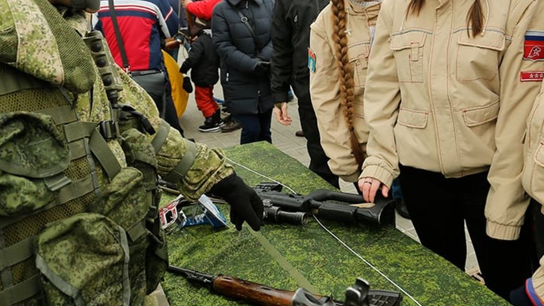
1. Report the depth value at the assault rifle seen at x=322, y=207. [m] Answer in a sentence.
Its depth is about 1.46 m.
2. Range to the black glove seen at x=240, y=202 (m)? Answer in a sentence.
Its depth is about 1.27 m.
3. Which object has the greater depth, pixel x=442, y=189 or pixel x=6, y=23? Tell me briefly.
Farther: pixel x=442, y=189
